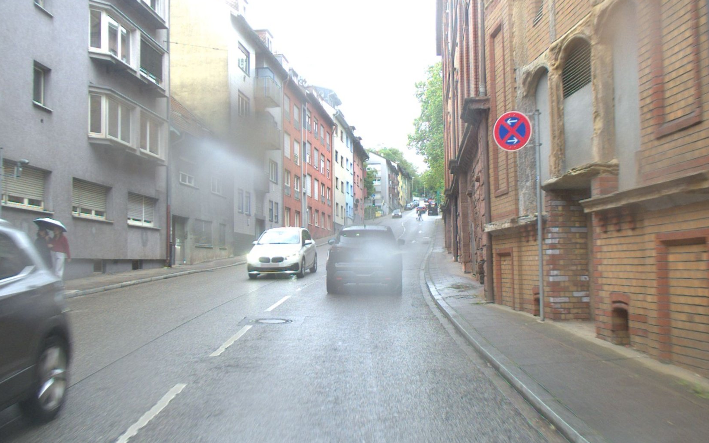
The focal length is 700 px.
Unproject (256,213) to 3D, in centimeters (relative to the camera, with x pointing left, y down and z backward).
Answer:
(617, -49, -4374)

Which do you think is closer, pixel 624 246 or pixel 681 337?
pixel 681 337

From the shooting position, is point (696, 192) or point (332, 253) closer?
point (696, 192)

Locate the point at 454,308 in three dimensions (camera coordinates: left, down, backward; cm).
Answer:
(-185, 154, -1292)

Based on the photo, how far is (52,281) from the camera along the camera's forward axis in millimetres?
5475

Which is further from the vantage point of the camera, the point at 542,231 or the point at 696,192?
the point at 542,231

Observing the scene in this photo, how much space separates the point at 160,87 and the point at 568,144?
20595mm

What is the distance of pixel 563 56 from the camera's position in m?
10.5

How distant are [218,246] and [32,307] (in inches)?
1226

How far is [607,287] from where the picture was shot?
29.0 ft

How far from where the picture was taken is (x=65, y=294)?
5732 mm

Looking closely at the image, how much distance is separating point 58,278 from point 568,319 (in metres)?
7.46

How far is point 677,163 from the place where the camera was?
23.2ft

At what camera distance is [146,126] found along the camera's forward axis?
28.4 metres

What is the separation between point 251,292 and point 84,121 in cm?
930

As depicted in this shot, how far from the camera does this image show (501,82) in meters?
13.1

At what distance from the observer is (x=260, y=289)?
1796 cm

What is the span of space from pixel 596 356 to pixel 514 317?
3.44 meters

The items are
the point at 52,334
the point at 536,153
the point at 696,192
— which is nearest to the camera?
the point at 52,334

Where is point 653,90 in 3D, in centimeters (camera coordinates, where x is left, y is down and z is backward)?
(-321, -134, -751)

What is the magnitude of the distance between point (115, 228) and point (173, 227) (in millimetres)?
5138

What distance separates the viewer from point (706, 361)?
263 inches

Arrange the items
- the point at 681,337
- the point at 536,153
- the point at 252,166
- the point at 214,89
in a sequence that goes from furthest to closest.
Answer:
1. the point at 252,166
2. the point at 214,89
3. the point at 536,153
4. the point at 681,337
